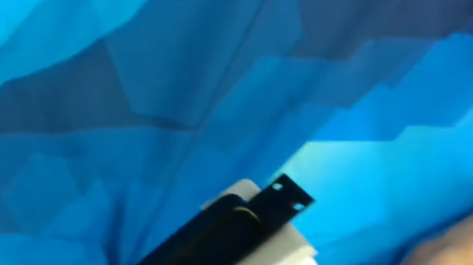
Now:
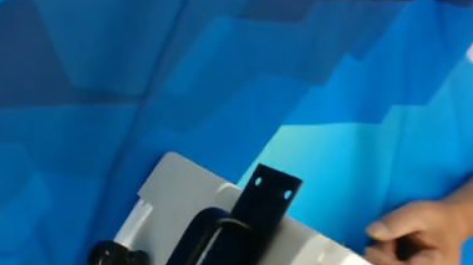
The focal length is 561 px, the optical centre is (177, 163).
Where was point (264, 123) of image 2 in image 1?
[295, 142]
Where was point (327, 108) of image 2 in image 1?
[356, 130]
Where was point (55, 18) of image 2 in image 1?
[121, 61]
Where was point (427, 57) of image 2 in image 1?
[463, 86]
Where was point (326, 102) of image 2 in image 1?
[356, 125]
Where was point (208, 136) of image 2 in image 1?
[242, 152]
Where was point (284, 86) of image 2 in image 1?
[317, 112]
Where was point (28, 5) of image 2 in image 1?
[99, 53]
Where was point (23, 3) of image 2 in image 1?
[96, 51]
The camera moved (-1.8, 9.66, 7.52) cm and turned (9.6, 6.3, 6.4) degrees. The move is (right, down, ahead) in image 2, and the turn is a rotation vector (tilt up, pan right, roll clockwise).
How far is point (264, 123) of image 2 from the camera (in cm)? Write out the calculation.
Match in image 1: (295, 142)
Lens distortion: small
Without the rotation = (295, 142) rotated by (-9.6, -6.3, -6.4) degrees = (234, 226)
Disparity in y = 226 − 123 = 103 px
Pixels from centre = 226 − 163 = 63 px
Depth = (focal length × move down − pixels from centre × move ahead) / disparity = (561 × 9.66 − 63 × 7.52) / 103 = (5419.26 − 473.76) / 103 = 4945.5 / 103 = 48.0 cm
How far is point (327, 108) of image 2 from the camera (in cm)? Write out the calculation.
Match in image 1: (356, 130)
Lens distortion: small
Without the rotation = (356, 130) rotated by (-9.6, -6.3, -6.4) degrees = (291, 208)
Disparity in y = 208 − 108 = 100 px
Pixels from centre = 208 − 163 = 45 px
Depth = (focal length × move down − pixels from centre × move ahead) / disparity = (561 × 9.66 − 45 × 7.52) / 100 = (5419.26 − 338.4) / 100 = 5080.86 / 100 = 50.8 cm
